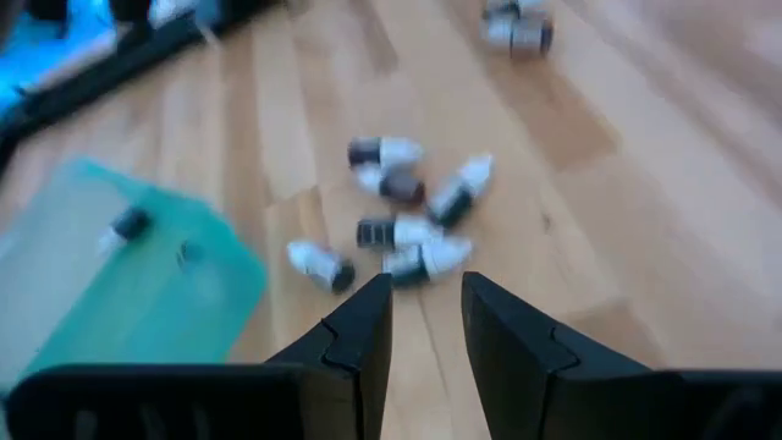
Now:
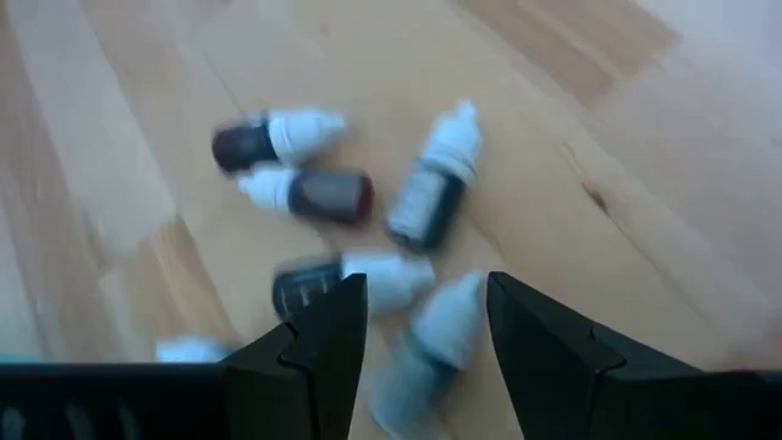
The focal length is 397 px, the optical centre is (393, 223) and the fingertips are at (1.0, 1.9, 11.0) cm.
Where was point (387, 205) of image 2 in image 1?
[429, 199]
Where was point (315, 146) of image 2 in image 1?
[402, 161]
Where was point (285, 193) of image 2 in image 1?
[378, 183]
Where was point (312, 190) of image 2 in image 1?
[392, 181]
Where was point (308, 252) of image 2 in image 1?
[380, 213]
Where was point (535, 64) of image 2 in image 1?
[534, 142]
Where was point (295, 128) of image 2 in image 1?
[394, 149]
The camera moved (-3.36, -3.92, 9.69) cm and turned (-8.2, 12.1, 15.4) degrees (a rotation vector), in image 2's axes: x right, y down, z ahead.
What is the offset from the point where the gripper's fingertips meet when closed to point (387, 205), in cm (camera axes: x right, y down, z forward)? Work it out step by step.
Same point in image 1: (429, 199)
Lens distortion: small
With the camera's turn undone = (429, 199) rotated by (8.2, -12.1, -15.4) degrees = (330, 144)
Disparity in y = 144 − 205 = -61 px
Pixels from centre = 144 − 223 = -79 px
Depth = (focal length × move down − pixels from centre × move ahead) / disparity = (397 × (-3.92) − (-79) × 9.69) / (-61) = (-1556.24 − (-765.51)) / (-61) = -790.73 / (-61) = 13.0 cm
Right of the camera = (x − centre x) × depth / focal length = (387 − 393) × 13.0 / 397 = -0.2 cm
Down from the camera = (y − centre y) × depth / focal length = (205 − 223) × 13.0 / 397 = -0.6 cm
Offset = (right, down, depth) − fingertips = (-0.2, -0.6, 13.0) − (1.0, 1.9, 11.0) = (-1.2, -2.5, 2.0) cm
Between the fingers? no
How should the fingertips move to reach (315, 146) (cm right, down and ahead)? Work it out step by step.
Same point in image 1: (402, 161)
Lens distortion: small
With the camera's turn undone = (402, 161) rotated by (8.2, -12.1, -15.4) degrees = (291, 111)
Disparity in y = 111 − 146 = -35 px
Pixels from centre = 111 − 223 = -112 px
Depth = (focal length × move down − pixels from centre × move ahead) / disparity = (397 × (-3.92) − (-112) × 9.69) / (-35) = (-1556.24 − (-1085.28)) / (-35) = -470.96 / (-35) = 13.5 cm
Right of the camera = (x − centre x) × depth / focal length = (315 − 393) × 13.5 / 397 = -2.7 cm
Down from the camera = (y − centre y) × depth / focal length = (146 − 223) × 13.5 / 397 = -2.6 cm
Offset = (right, down, depth) − fingertips = (-2.7, -2.6, 13.5) − (1.0, 1.9, 11.0) = (-3.7, -4.5, 2.5) cm
Between the fingers? no
